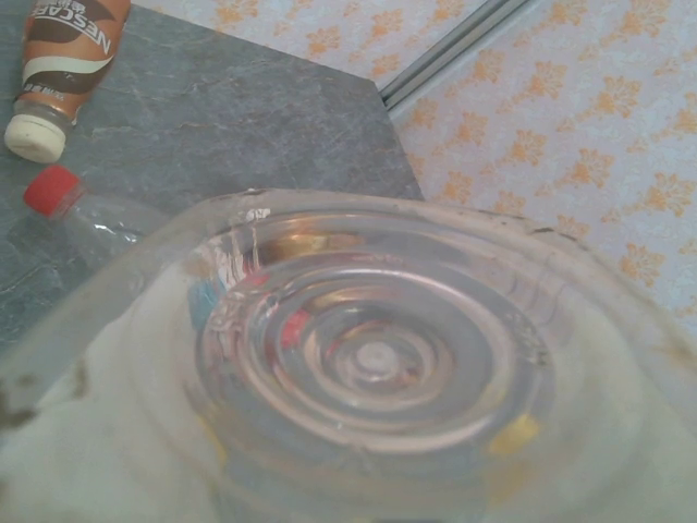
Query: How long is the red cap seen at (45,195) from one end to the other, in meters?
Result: 0.031 meters.
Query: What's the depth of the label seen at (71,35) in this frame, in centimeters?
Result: Looks like 29.8 centimeters.
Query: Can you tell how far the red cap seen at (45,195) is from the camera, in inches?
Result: I'd say 10.2 inches.
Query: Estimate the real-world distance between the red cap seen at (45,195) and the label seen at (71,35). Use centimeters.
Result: About 12.4 centimeters.
